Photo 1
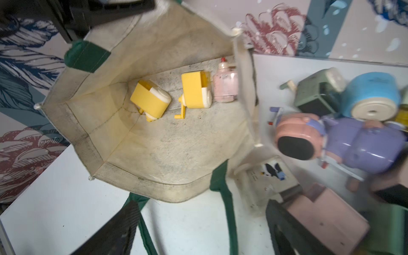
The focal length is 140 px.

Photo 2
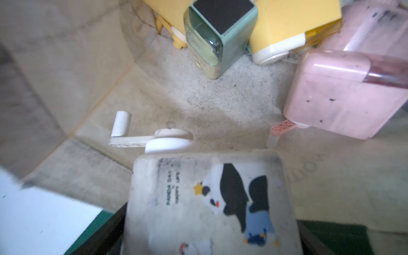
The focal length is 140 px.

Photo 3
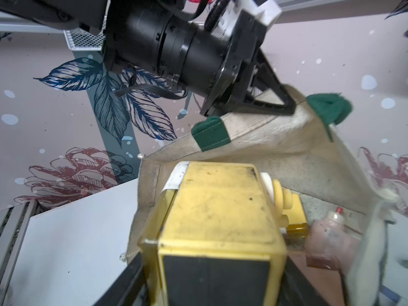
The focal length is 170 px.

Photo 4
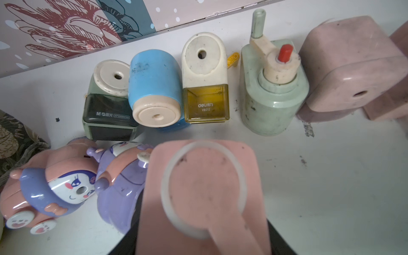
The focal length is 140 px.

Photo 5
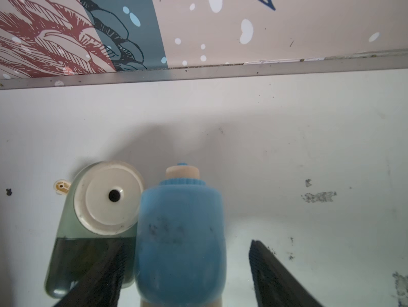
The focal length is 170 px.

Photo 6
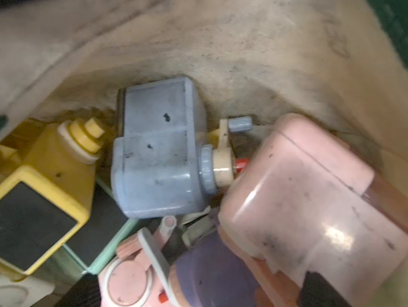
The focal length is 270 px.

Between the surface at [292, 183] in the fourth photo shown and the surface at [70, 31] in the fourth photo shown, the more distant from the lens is the surface at [70, 31] in the fourth photo shown.
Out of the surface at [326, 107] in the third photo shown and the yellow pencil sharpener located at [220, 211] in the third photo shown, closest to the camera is the yellow pencil sharpener located at [220, 211] in the third photo shown.
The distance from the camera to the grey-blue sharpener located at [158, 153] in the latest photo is 16.0 centimeters.
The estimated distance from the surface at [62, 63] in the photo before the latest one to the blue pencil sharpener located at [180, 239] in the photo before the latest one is 32.5 centimeters.
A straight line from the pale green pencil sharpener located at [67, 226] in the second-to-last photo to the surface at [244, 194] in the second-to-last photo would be 15.1 centimeters long.
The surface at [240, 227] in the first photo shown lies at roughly 23.6 centimeters from the camera.
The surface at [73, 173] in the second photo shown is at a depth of 9.2 centimeters.
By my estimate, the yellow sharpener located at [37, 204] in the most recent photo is 14.9 centimeters from the camera.
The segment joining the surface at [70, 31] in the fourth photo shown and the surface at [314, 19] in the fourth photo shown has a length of 48.7 centimeters.
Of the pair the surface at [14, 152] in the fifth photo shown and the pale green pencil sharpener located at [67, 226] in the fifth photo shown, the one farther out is the surface at [14, 152] in the fifth photo shown.
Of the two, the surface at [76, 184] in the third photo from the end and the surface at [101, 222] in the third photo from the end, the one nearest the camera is the surface at [76, 184] in the third photo from the end.
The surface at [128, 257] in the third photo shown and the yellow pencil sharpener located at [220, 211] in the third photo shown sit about 19.5 centimeters from each other.
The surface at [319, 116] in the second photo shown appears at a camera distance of 14.2 centimeters.
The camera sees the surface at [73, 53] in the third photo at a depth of 39.9 centimeters.
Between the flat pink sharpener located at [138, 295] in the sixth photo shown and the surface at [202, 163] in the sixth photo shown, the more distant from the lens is the flat pink sharpener located at [138, 295] in the sixth photo shown.
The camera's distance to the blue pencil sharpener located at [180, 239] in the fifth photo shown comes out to 9.0 centimeters.
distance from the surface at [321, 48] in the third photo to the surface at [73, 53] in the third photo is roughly 62.5 centimeters
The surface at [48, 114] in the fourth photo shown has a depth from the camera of 26.9 centimeters.
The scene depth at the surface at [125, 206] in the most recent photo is 16.5 centimeters.
